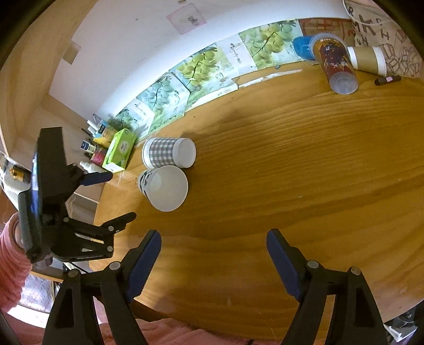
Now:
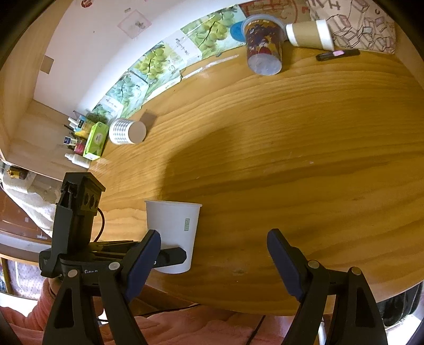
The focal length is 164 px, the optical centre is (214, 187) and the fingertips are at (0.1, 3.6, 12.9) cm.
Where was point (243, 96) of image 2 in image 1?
[318, 114]
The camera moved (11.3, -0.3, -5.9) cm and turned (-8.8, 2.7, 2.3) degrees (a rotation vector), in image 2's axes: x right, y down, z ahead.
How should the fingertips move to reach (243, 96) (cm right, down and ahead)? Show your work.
Same point in image 1: (318, 114)
Lens distortion: too large to triangulate
Depth by eye ≈ 23.7 cm
Right of the camera ≈ 4.8 cm
Down from the camera ≈ -14.9 cm
Offset = (right, down, depth) - fingertips = (4.8, -14.9, 23.7) - (0.1, 3.6, 12.9) = (4.7, -18.5, 10.8) cm
Between the fingers? no
